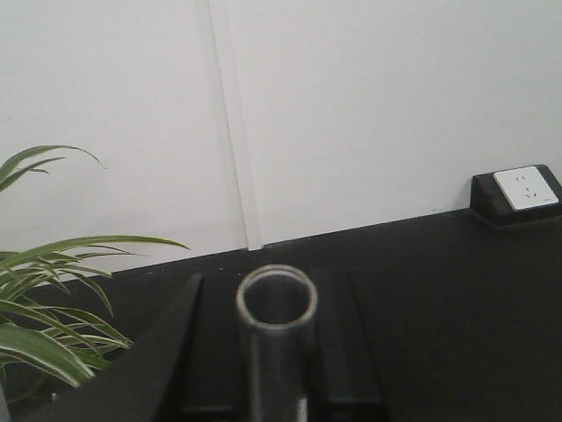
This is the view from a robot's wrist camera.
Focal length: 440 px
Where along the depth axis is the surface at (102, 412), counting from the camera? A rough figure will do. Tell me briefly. 0.07 m.
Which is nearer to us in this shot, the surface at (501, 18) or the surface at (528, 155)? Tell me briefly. The surface at (501, 18) is nearer the lens.
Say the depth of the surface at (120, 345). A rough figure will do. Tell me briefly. About 0.62 m.
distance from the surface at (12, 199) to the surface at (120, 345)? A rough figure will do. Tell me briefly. I'd say 0.32 m.
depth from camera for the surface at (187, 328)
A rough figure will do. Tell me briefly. Its depth is about 0.09 m.
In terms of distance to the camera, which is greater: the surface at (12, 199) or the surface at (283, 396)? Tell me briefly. The surface at (12, 199), by depth.
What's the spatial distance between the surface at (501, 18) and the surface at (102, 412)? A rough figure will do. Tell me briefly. approx 0.87 m
